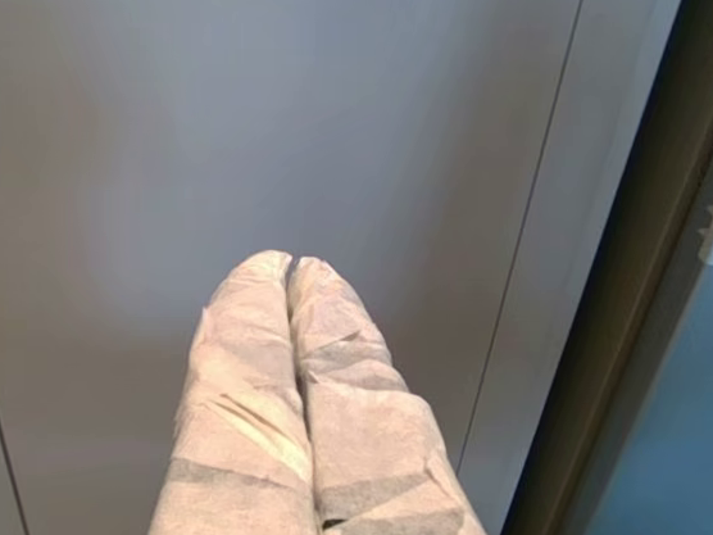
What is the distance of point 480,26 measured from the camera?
0.588 meters

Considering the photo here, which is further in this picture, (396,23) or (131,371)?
(131,371)

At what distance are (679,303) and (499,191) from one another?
0.151 metres

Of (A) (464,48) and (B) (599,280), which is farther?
(B) (599,280)

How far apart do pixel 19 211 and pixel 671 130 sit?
478 millimetres

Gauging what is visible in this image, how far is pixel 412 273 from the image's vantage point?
0.703 meters

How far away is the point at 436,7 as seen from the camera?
57.5 cm

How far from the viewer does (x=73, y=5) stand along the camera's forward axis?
52.4 centimetres

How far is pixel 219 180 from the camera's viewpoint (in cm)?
62.0

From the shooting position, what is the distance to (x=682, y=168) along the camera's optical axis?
2.099 feet

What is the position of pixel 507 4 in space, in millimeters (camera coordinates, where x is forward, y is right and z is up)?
(583, 94, 170)

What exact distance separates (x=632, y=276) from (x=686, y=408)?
117 mm

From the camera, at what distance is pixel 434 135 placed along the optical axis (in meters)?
0.631

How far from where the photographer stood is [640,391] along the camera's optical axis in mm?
706

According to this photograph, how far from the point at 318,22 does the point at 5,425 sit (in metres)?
0.460

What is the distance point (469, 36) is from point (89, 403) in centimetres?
44.4

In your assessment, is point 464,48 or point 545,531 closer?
point 464,48

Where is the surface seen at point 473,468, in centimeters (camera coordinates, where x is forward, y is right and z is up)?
(86.2, 11.4, -20.3)

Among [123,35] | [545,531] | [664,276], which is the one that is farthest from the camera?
[545,531]

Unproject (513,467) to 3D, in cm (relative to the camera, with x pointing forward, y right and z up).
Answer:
(86.9, 15.4, -20.2)

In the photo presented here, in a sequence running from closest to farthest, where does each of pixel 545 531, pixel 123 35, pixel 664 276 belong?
pixel 123 35 < pixel 664 276 < pixel 545 531

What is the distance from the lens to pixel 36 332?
675 millimetres

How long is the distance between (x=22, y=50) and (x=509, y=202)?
14.75 inches
